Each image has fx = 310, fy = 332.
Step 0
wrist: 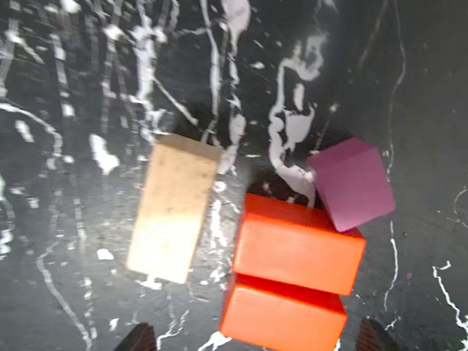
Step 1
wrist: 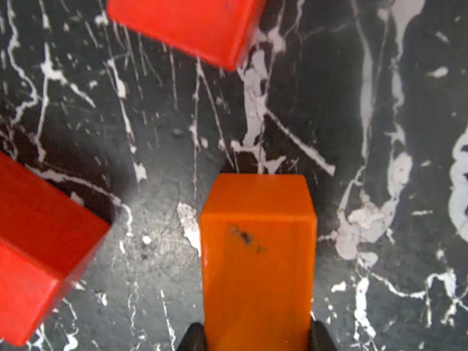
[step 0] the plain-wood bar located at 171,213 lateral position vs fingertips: Left: 0.046 m
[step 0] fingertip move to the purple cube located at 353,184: Right: 0.035 m / up: 0.016 m / forward: 0.057 m
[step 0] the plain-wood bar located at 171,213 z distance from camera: 0.140 m
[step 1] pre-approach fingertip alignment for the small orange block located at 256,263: Left: 0.007 m / up: 0.029 m
